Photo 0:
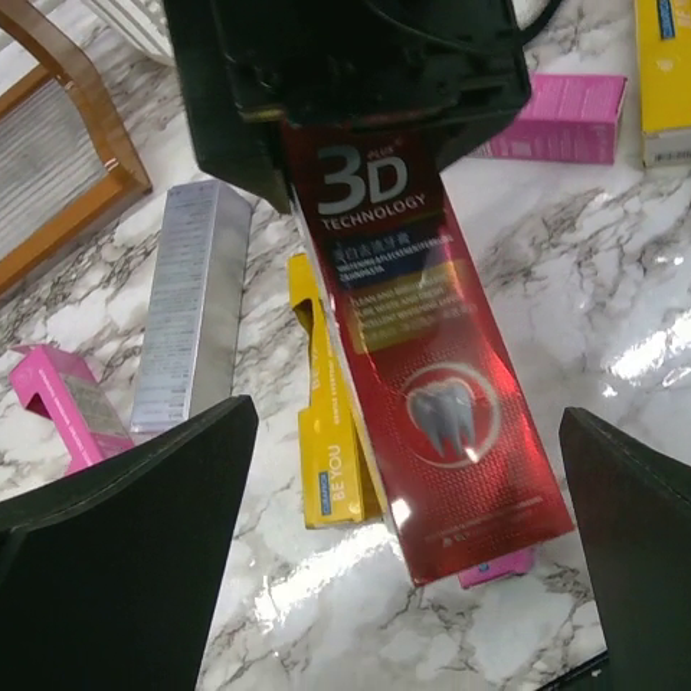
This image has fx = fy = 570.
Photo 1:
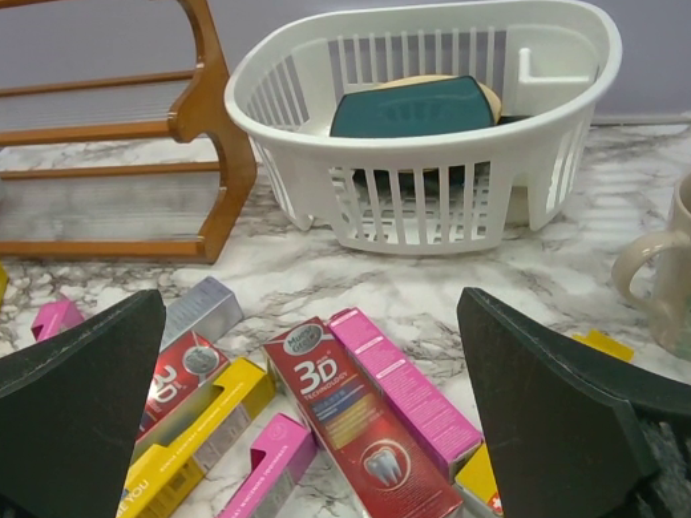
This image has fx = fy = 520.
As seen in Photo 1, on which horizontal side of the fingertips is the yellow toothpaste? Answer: Left.
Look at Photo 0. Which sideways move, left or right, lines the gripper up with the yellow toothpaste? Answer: Right.
